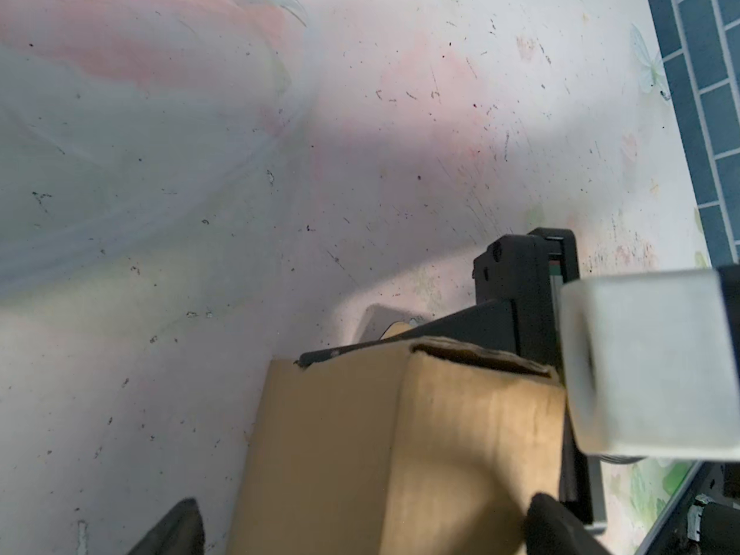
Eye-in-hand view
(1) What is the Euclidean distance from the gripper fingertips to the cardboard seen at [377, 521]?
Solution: ~10 millimeters
